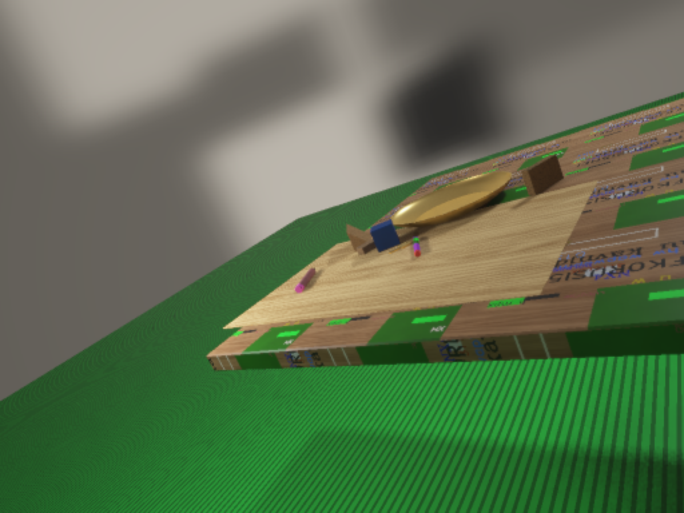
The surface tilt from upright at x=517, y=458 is 90°.
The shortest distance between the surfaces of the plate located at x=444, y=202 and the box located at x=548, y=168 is 4.4 cm.
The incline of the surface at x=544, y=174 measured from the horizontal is 90°.
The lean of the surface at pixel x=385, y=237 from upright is 0°.
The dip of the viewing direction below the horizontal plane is 13°.
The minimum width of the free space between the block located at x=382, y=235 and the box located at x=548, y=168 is 23.5 cm.
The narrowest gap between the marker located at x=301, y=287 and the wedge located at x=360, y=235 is 8.8 cm.
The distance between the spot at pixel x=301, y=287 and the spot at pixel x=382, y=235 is 17.6 cm.
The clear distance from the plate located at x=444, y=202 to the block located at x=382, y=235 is 0.8 cm.
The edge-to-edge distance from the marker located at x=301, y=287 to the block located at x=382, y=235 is 13.0 cm.
